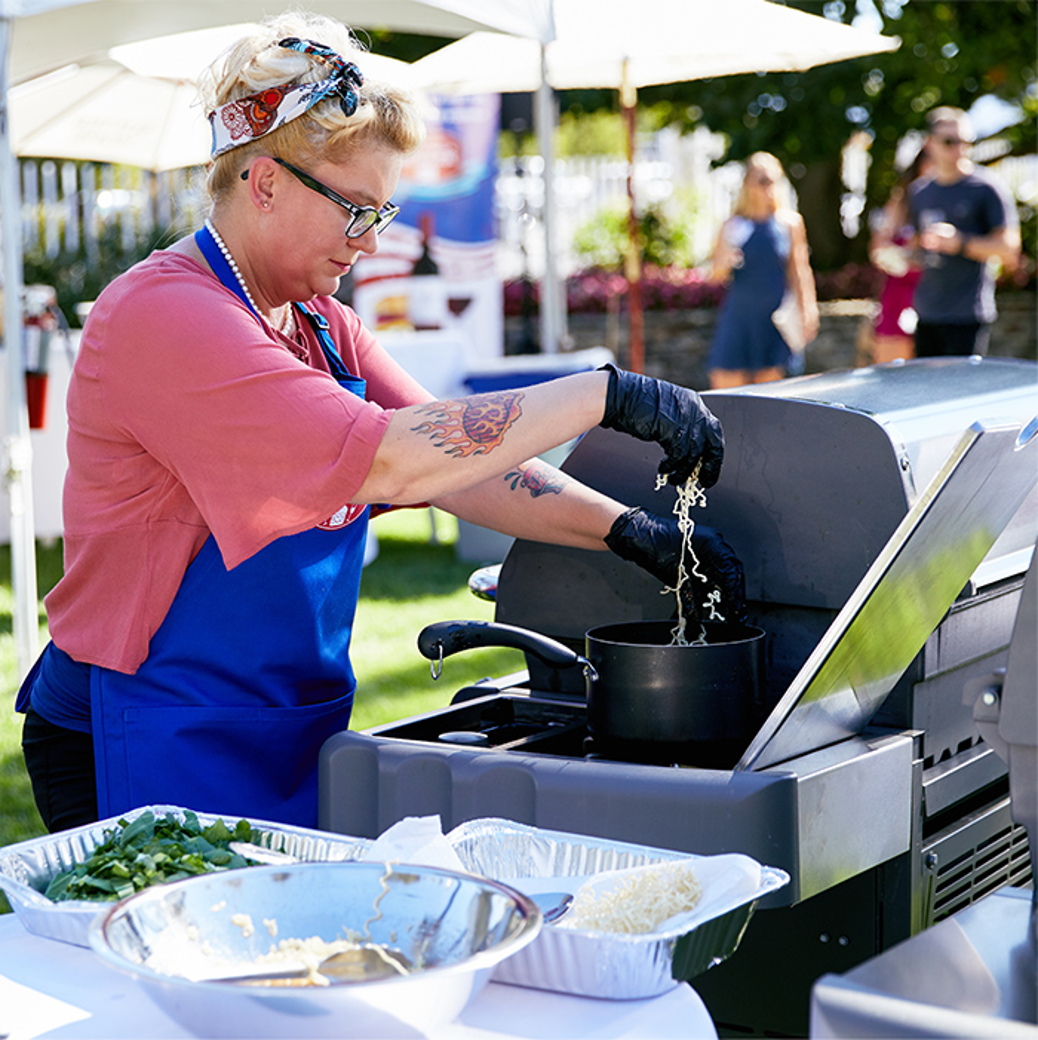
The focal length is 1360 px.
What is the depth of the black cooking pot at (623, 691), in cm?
149.2
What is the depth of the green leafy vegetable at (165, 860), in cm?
125.2
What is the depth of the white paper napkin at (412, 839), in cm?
123.2
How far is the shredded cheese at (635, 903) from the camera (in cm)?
114.4
